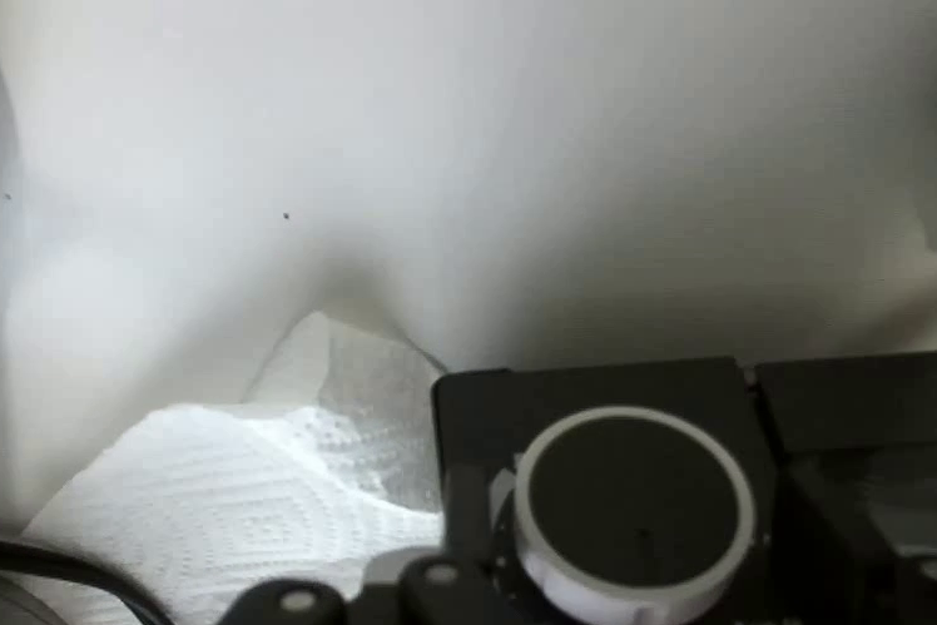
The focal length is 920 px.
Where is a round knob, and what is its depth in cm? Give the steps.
Pixel: (633, 494)
Edges: (515, 519), (754, 519)
Apparent size = 754 - 515 = 239 px
Real size ≈ 4.1 cm
Distance = focal length × real size / apparent size = 920 × 4.1 / 239 = 15.8 cm
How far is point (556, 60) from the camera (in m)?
0.18
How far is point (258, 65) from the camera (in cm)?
17.6
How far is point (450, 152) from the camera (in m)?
0.19
